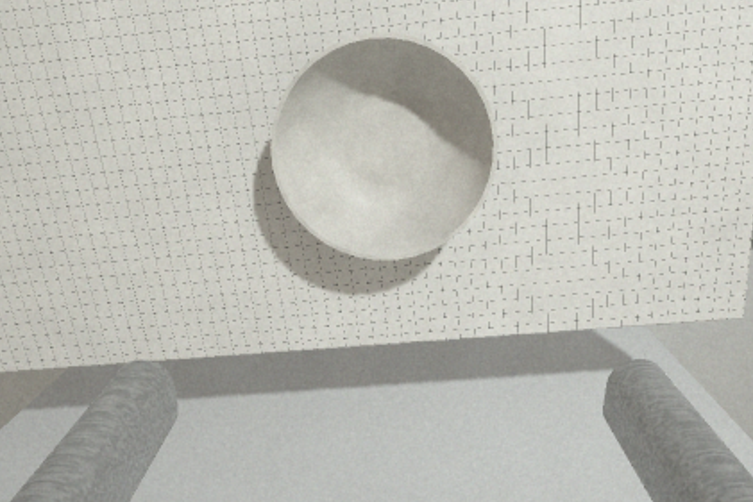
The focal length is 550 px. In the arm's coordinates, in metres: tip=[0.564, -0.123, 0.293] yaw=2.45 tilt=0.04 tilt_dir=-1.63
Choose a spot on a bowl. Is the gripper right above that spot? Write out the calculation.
Bowl: at (383, 147)
Where the gripper would land: (398, 153)
Error right in the image: about -0.012 m
Error up in the image: about 0.005 m
Image right, in the arm's axes = (cos(yaw), sin(yaw)) = (cos(2.45), sin(2.45)) = (-0.770, 0.638)
Image up, in the arm's axes = (-sin(yaw), cos(yaw)) = (-0.638, -0.770)
Move = error right * image right + error up * image up = -0.012 * (-0.770, 0.638) + 0.005 * (-0.638, -0.770) = (0.006, -0.012) m
New position = tip + move = (0.564, -0.123) + (0.006, -0.012) = (0.570, -0.135) m
Length of the move = sqrt(0.006^2 + (-0.012)^2) = 0.013 m
Lined up (within 0.02 m)? 0.013 < 0.02, so yes
